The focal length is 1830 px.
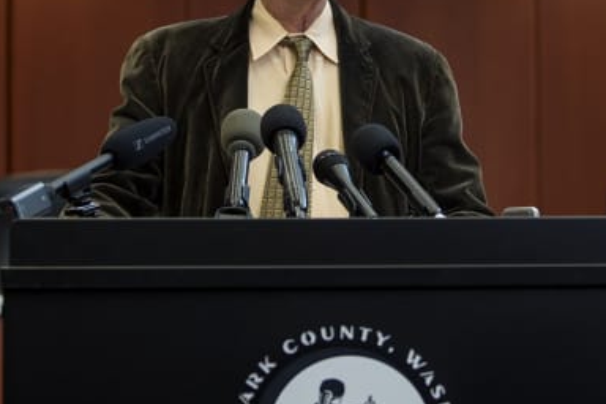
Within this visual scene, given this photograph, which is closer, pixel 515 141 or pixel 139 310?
pixel 139 310

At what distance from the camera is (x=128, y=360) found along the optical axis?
1755 millimetres

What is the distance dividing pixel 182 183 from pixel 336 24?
362mm

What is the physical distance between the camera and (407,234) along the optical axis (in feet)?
5.77

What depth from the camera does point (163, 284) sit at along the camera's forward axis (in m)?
1.76

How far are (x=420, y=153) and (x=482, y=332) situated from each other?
0.95m

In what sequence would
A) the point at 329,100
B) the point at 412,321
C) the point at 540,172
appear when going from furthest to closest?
1. the point at 540,172
2. the point at 329,100
3. the point at 412,321

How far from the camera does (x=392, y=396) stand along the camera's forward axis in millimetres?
1738

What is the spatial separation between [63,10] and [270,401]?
6.14 metres

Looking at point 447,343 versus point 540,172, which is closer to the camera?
point 447,343

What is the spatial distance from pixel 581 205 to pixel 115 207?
5560mm

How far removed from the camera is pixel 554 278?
69.7 inches

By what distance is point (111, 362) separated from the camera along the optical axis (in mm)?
1757

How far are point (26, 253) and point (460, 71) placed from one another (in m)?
6.12

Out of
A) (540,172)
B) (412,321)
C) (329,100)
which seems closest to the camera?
(412,321)

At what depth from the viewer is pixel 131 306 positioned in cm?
176

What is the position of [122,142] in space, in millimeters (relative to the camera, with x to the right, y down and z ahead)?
(-200, -66, 2024)

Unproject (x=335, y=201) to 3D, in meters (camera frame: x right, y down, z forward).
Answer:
(0.05, 0.00, 2.68)

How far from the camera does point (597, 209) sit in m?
7.80

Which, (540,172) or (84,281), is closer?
(84,281)

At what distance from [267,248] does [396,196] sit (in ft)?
2.82

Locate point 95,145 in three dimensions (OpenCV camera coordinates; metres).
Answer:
(-0.87, -0.24, 7.69)

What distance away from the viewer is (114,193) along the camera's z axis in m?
2.54
